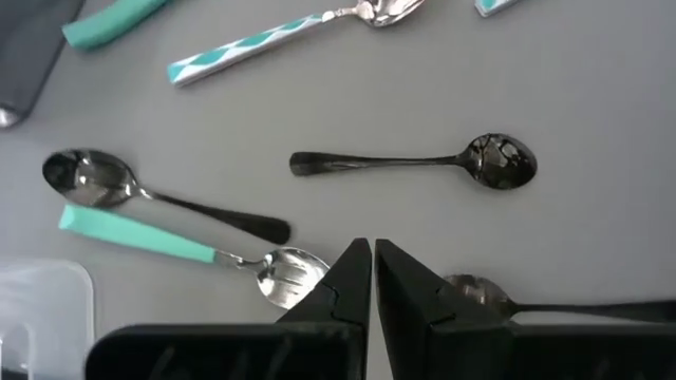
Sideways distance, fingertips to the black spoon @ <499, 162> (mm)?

96 millimeters to the right

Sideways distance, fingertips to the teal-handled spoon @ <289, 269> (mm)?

43 millimeters to the left

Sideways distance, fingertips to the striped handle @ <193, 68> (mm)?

116 millimeters to the left

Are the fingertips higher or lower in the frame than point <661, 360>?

higher

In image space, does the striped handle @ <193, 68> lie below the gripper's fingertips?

no

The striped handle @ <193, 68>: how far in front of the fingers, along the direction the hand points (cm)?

16.2 centimeters

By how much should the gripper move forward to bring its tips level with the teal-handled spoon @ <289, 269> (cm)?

9.2 centimeters

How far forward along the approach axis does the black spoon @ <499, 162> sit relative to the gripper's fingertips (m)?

0.127 meters

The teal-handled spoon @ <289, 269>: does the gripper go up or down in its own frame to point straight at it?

down

